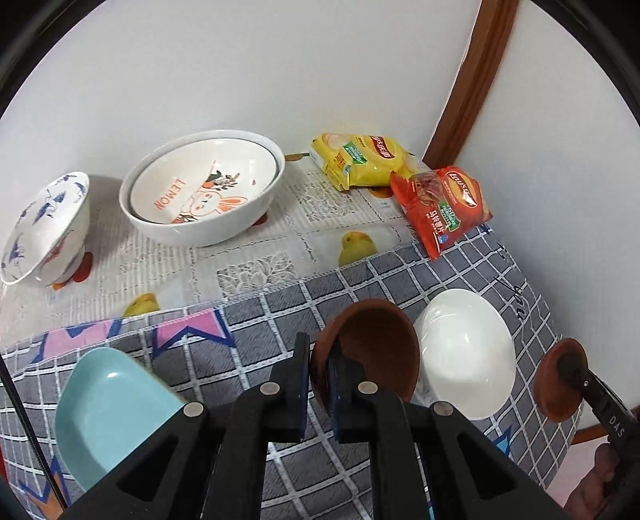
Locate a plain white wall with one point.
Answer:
(199, 80)

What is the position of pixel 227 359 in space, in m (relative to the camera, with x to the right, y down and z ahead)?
(-0.078, 0.071, 0.198)

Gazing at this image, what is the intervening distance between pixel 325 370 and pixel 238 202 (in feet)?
0.815

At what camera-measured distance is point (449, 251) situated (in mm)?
321

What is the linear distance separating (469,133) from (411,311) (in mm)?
499

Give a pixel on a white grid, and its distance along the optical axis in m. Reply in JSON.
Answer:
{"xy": [256, 320], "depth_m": 0.219}

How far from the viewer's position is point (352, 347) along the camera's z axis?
0.473 feet

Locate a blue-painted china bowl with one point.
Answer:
[43, 228]

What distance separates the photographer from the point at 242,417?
6.2 centimetres

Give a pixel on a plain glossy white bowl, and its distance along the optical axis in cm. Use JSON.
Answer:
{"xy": [468, 352], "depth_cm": 21.3}

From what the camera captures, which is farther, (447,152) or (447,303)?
(447,152)

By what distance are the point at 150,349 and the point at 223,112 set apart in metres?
0.320

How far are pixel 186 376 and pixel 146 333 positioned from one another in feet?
0.188

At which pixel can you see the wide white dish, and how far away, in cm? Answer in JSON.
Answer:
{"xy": [204, 187], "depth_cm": 29.2}

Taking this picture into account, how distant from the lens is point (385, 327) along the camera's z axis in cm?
13.9

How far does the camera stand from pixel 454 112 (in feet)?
1.334

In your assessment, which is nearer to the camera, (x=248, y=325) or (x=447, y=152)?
(x=248, y=325)

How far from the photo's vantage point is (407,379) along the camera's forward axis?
13.0cm

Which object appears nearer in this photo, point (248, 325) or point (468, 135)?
point (248, 325)

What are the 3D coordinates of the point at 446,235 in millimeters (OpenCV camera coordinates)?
(166, -55, 281)

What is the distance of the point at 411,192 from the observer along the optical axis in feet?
0.964

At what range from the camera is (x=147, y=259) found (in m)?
0.236
